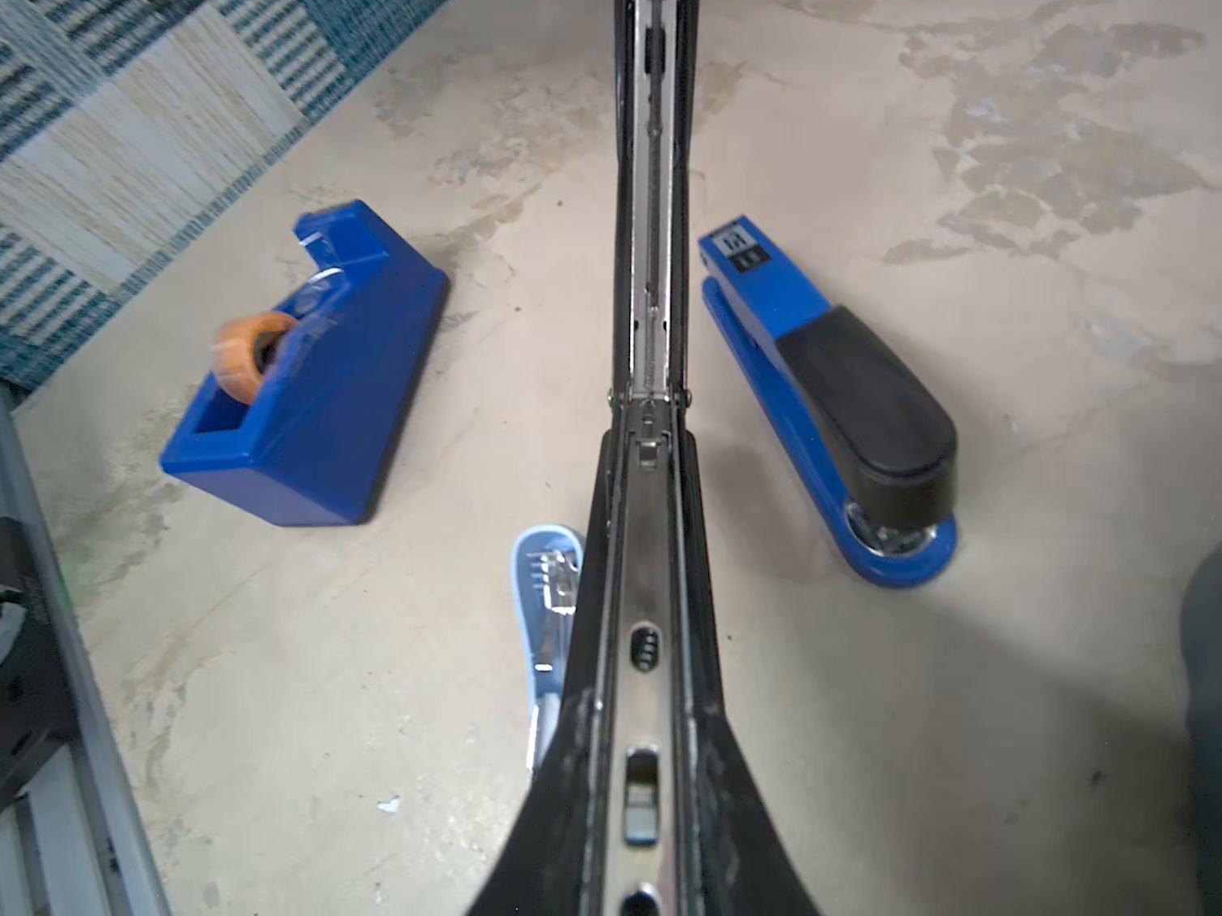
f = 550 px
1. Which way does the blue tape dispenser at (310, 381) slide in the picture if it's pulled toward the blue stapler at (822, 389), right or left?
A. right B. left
A.
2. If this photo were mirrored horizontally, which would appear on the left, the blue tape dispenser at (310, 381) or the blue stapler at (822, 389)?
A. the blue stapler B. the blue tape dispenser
A.
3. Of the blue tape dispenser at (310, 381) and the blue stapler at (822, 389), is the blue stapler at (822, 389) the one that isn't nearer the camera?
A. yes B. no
B.
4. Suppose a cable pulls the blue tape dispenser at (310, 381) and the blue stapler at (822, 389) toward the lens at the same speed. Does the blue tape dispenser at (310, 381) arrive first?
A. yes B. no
B.
